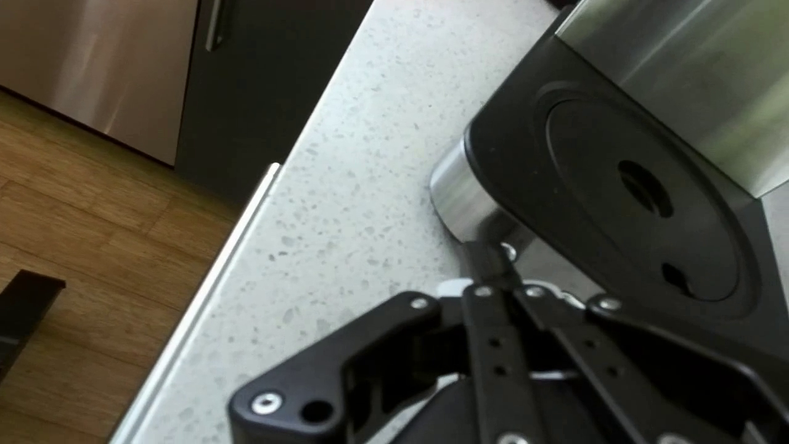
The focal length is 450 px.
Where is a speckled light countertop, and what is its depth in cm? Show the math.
Pixel: (346, 203)
Edge pixels: (267, 186), (435, 287)
Size in pixels = sqrt((435 - 267)**2 + (287 - 186)**2) = 196 px
Real size ~ 7.2 cm
Depth = focal length * real size / size in pixels = 450 * 7.2 / 196 = 16.5 cm
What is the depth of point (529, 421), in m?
0.07
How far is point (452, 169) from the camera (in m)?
0.18
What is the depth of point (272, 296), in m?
0.14
